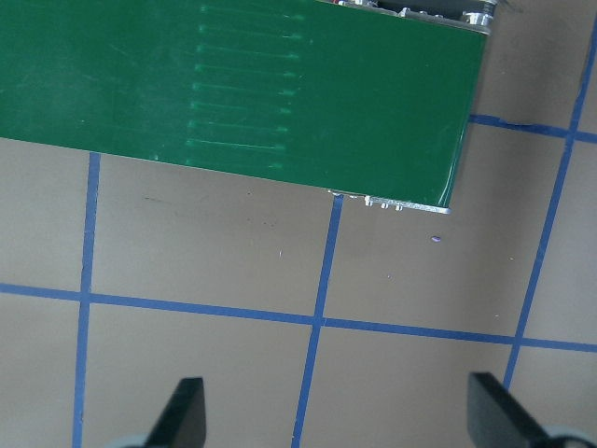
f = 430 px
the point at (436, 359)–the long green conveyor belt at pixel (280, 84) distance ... 35.2 cm.
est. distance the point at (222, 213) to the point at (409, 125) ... 20.1 cm.
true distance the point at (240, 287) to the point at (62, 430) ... 25.4 cm.
